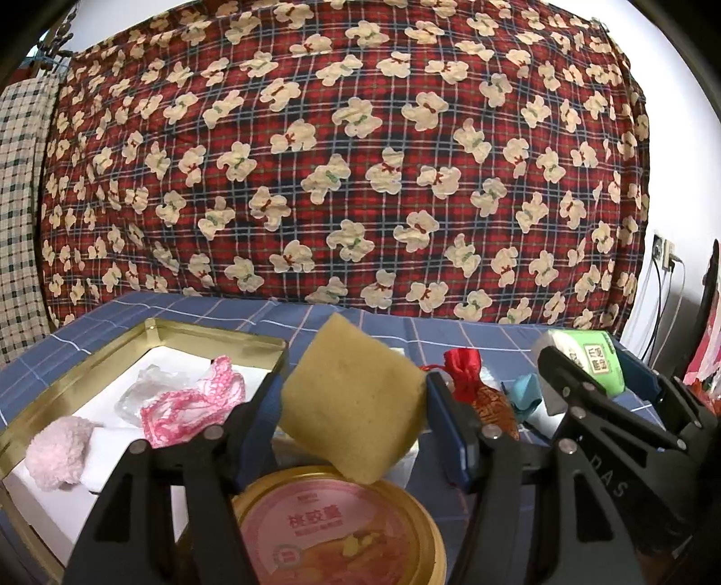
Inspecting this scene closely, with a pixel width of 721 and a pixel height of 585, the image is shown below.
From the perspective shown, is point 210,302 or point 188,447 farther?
point 210,302

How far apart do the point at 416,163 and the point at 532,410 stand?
376 millimetres

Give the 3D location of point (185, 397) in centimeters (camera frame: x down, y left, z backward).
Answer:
(5.8, 10.8, -14.8)

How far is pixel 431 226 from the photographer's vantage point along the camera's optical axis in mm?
425

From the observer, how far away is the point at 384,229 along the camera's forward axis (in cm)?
42.8

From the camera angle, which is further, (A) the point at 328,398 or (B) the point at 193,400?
(B) the point at 193,400

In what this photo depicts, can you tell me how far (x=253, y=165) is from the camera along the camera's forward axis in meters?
0.38

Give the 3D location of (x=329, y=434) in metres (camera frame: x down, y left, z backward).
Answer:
(0.052, 0.010, -0.104)

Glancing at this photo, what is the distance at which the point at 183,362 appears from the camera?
0.878 feet

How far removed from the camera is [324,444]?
10.4cm

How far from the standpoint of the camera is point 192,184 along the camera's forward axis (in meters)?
0.39

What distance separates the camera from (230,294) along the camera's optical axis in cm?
49.2

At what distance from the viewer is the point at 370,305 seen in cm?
49.3

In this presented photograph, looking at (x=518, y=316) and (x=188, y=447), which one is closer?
(x=188, y=447)

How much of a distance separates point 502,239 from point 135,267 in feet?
2.55

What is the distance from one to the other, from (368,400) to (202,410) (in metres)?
0.12

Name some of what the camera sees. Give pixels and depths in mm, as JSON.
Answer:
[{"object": "gold tray", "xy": [216, 331], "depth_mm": 272}, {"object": "yellow sponge", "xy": [352, 401], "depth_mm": 107}, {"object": "round tin", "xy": [343, 527], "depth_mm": 96}]

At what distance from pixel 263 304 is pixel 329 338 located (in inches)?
15.08
